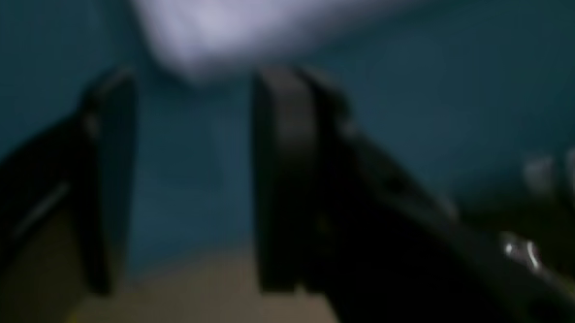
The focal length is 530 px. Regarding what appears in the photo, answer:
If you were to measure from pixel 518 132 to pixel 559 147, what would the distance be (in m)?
0.01

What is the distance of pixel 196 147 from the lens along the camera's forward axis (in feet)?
0.69

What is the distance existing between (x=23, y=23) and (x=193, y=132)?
94 millimetres

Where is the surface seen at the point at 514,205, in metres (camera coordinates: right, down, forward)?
(0.076, 0.015, 0.192)

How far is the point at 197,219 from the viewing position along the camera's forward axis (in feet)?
0.69

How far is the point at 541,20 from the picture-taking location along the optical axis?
189mm

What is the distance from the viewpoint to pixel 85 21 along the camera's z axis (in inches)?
8.42

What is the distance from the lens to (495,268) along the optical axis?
0.221 ft

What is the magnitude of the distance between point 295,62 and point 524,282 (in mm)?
147

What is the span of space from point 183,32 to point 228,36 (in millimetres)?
18

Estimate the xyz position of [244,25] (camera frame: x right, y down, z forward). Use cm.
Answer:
(-1.7, -5.2, 20.0)

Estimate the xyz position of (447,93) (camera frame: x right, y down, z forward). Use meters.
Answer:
(0.055, -0.024, 0.195)

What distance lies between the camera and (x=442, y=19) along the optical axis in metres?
0.19

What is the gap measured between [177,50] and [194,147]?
39 millimetres

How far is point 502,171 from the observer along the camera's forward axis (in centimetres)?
19.3

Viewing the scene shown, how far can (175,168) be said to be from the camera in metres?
0.21

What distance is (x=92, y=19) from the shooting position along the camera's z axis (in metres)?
0.21

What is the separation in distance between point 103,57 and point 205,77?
0.05 metres
